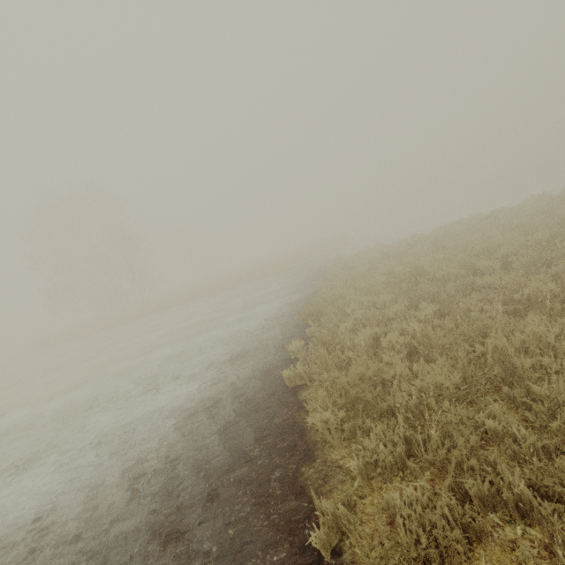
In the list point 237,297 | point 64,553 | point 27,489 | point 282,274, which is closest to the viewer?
point 64,553

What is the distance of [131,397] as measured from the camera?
804 centimetres

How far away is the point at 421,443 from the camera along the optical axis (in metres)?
2.98

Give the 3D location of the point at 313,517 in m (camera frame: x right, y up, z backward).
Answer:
(0.32, -2.42, -2.91)

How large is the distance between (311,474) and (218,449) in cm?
175

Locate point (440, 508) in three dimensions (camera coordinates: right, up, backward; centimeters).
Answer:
(134, -191, -239)

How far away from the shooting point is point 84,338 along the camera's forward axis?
25234 mm

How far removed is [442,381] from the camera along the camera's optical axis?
3.54 meters

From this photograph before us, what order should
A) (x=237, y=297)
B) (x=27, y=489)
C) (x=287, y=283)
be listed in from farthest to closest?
(x=237, y=297)
(x=287, y=283)
(x=27, y=489)

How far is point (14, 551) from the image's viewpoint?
3881 millimetres

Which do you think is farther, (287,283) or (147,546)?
(287,283)

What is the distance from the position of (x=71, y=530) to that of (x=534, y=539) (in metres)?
5.34

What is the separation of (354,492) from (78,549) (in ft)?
11.6

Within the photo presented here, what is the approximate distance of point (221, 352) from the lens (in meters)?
9.21

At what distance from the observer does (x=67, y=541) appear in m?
3.73

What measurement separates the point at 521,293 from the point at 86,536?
7480 millimetres

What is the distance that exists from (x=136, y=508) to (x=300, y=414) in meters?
2.60

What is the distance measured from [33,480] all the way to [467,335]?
835cm

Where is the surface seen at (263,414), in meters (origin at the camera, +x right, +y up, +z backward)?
(-0.34, -2.34, -5.00)

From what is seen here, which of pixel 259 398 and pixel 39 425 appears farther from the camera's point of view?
pixel 39 425

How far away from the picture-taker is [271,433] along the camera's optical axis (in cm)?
443

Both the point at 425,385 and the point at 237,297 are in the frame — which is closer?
the point at 425,385

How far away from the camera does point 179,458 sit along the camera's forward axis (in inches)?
181
